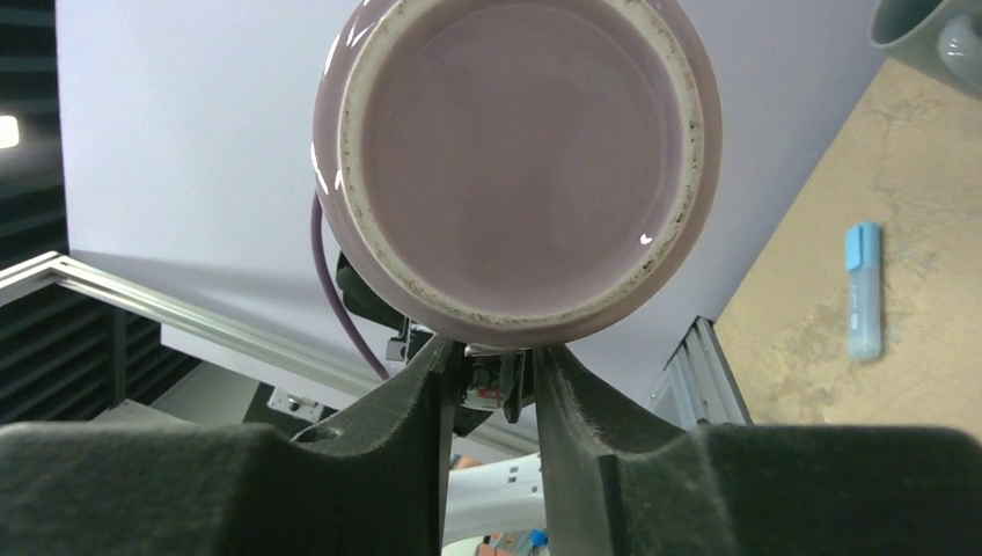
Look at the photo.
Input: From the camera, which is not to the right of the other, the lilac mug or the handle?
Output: the lilac mug
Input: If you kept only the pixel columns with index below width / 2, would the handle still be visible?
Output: no
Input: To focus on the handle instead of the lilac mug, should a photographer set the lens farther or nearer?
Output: farther
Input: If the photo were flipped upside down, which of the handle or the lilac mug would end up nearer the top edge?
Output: the lilac mug
